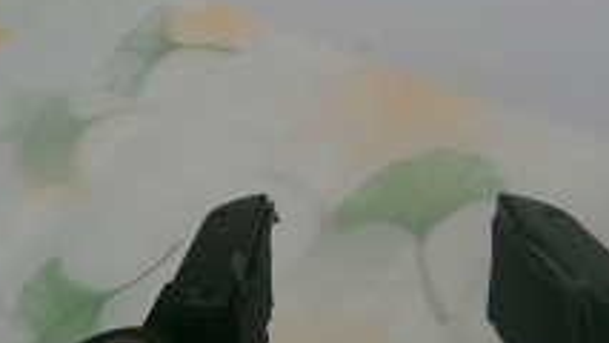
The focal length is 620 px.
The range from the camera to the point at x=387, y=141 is 9 inches.
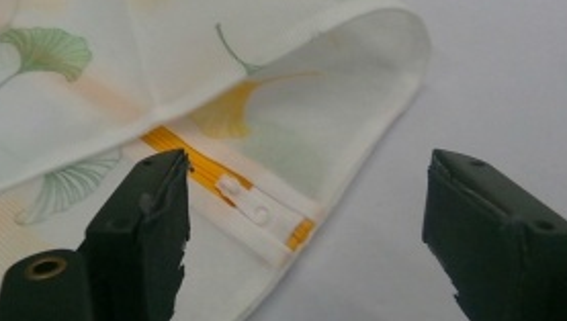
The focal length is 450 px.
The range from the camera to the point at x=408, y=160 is 7 inches.
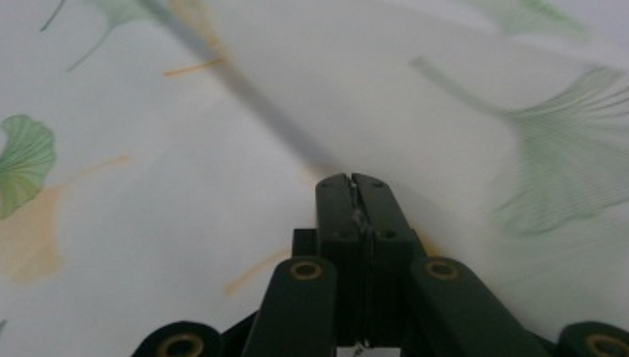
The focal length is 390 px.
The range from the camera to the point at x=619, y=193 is 5 inches.
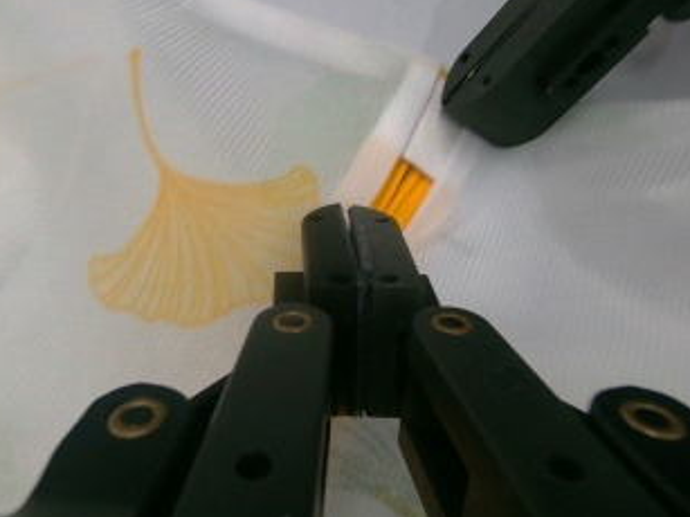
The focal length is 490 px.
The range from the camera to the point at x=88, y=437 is 2 inches.
